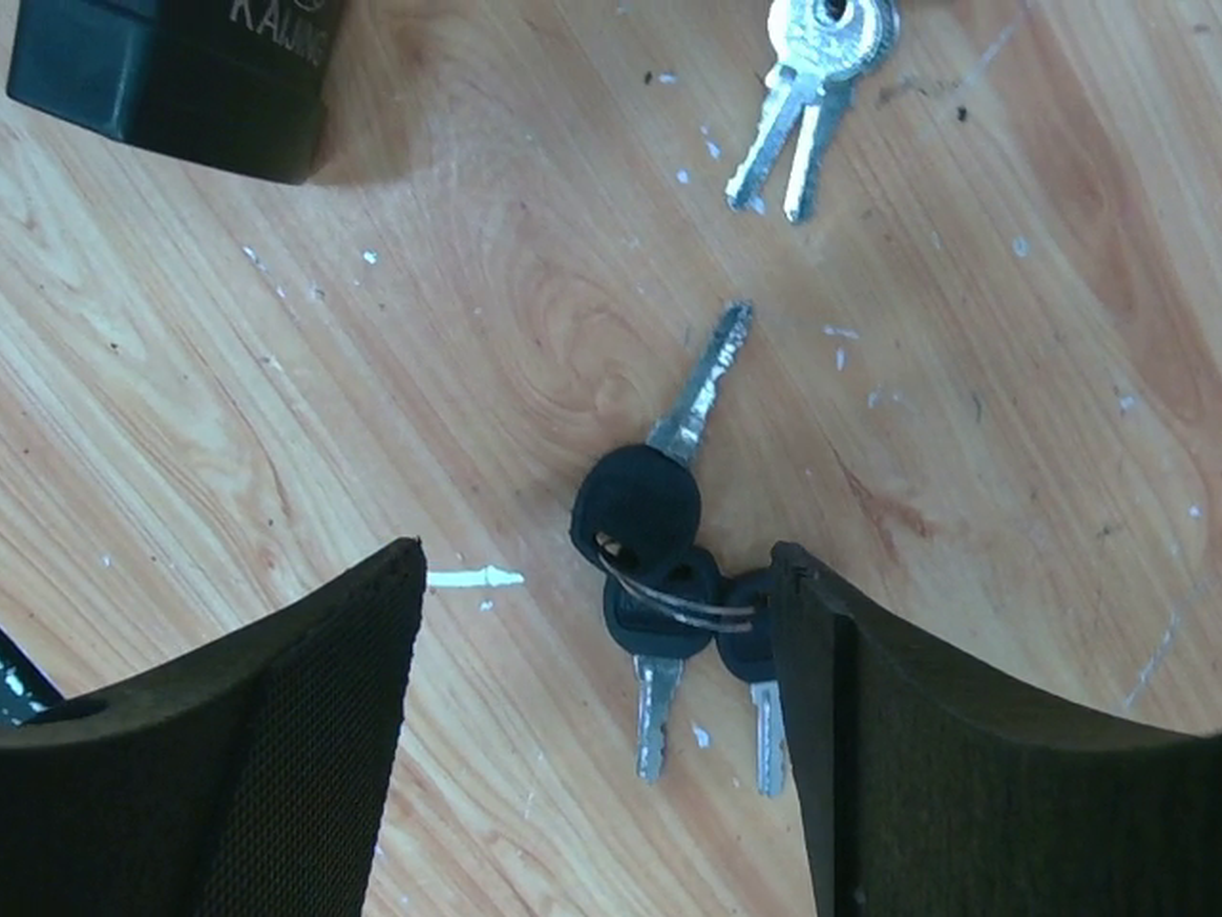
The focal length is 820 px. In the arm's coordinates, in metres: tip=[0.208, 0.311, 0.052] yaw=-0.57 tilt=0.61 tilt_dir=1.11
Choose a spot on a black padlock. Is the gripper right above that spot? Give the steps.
Black padlock: at (180, 75)
Spot straight below the gripper: (611, 514)
Gap right in the picture ≈ -0.057 m
Gap up in the picture ≈ 0.079 m
Picture right, in the arm's axes = (cos(yaw), sin(yaw)) = (cos(-0.57), sin(-0.57)) = (0.842, -0.540)
Picture up, in the arm's axes = (-sin(yaw), cos(yaw)) = (0.540, 0.842)
Move = gap right · picture right + gap up · picture up = -0.057 · (0.842, -0.540) + 0.079 · (0.540, 0.842) = (-0.005, 0.097) m
New position = tip + move = (0.208, 0.311) + (-0.005, 0.097) = (0.203, 0.408) m
Length of the move = √((-0.005)² + 0.097²) = 0.097 m
Lined up (within 0.02 m)? 0.097 ≥ 0.02, so no
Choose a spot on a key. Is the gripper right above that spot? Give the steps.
Key: at (663, 640)
Spot straight below the gripper: (611, 514)
Gap right in the picture ≈ 0.011 m
Gap up in the picture ≈ -0.031 m
Picture right, in the arm's axes = (cos(yaw), sin(yaw)) = (cos(-0.57), sin(-0.57)) = (0.842, -0.540)
Picture up, in the arm's axes = (-sin(yaw), cos(yaw)) = (0.540, 0.842)
Move = gap right · picture right + gap up · picture up = 0.011 · (0.842, -0.540) + (-0.031) · (0.540, 0.842) = (-0.007, -0.032) m
New position = tip + move = (0.208, 0.311) + (-0.007, -0.032) = (0.201, 0.279) m
Length of the move = √((-0.007)² + (-0.032)²) = 0.033 m
Lined up (within 0.02 m)? 0.033 ≥ 0.02, so no
